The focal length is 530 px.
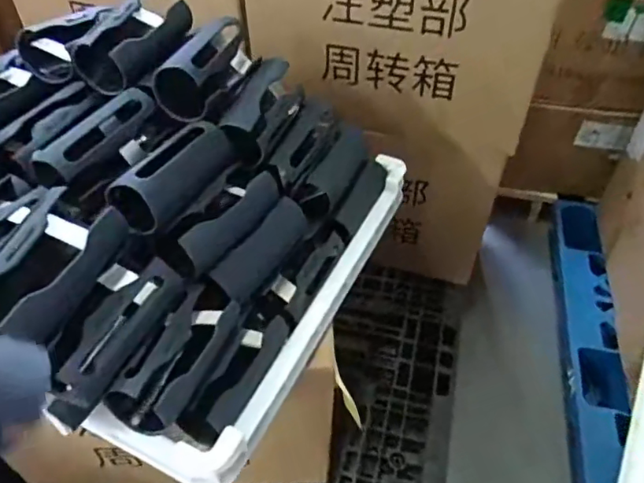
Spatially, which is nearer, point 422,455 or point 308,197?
point 308,197

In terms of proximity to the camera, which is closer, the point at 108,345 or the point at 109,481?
the point at 108,345

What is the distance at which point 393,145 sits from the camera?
1.091 m

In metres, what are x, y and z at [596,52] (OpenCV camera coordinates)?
(0.680, -0.470, 1.325)

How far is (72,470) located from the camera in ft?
3.152

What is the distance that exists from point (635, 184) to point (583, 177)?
248 mm

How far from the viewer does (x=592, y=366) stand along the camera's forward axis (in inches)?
48.08

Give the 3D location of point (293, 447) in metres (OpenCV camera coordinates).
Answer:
(-0.048, 0.343, 0.889)

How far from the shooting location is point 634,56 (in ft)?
4.102

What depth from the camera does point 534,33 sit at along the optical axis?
2.843 feet

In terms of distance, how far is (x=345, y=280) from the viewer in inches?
30.45

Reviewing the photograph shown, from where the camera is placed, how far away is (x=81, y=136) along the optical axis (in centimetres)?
62.3

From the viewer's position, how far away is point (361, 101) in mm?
1046

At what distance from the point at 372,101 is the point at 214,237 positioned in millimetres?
545

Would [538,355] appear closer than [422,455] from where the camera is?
No

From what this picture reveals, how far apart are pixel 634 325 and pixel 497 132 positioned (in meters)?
0.544

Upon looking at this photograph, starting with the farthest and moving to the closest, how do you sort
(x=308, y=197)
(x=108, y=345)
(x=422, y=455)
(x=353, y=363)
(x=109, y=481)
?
(x=353, y=363) → (x=422, y=455) → (x=109, y=481) → (x=308, y=197) → (x=108, y=345)

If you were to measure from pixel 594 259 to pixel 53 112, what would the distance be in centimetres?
130.6

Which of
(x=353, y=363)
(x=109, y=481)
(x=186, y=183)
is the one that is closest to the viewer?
(x=186, y=183)

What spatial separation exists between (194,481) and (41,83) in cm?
57.0

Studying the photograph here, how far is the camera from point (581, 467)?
1023 millimetres

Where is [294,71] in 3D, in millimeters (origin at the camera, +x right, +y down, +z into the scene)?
(-54, -331, 1042)

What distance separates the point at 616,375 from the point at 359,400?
575mm
